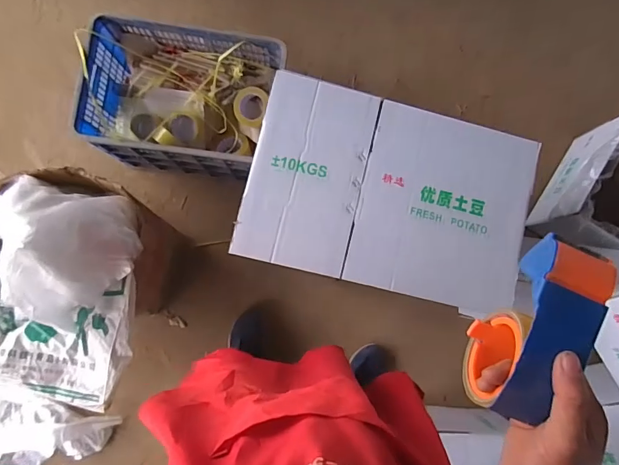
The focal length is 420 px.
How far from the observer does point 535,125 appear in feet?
5.966

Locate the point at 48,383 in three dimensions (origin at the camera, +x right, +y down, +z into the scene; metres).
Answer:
(-0.644, 0.374, 1.090)

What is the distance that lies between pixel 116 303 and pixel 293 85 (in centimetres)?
70.3

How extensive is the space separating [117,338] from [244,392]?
61.2 cm

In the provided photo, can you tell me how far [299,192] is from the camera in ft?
2.968

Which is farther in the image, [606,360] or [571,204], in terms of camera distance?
[571,204]

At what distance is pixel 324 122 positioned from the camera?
0.916 m

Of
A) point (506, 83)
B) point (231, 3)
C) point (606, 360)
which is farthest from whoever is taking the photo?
point (506, 83)

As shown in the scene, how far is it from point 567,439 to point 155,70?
135.8 cm

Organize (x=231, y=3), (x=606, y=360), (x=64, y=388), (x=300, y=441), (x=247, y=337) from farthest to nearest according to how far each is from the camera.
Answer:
(x=231, y=3), (x=247, y=337), (x=64, y=388), (x=606, y=360), (x=300, y=441)

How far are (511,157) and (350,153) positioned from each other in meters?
0.373

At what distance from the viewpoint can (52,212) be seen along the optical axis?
0.979 m

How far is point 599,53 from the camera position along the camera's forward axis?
5.356ft

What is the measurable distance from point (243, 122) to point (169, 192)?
0.345 metres

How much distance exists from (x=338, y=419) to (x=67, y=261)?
2.781 feet

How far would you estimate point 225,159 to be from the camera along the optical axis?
1.177 meters

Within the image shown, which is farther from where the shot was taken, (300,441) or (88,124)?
(88,124)

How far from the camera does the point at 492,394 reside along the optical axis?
333mm

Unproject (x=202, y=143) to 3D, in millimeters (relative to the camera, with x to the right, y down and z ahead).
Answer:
(-328, -277, 1327)

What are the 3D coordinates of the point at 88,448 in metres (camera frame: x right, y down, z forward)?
(-0.664, 0.651, 1.320)

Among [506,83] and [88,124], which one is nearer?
[88,124]

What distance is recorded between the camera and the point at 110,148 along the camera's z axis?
1.243 meters

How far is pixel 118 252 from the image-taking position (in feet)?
3.551
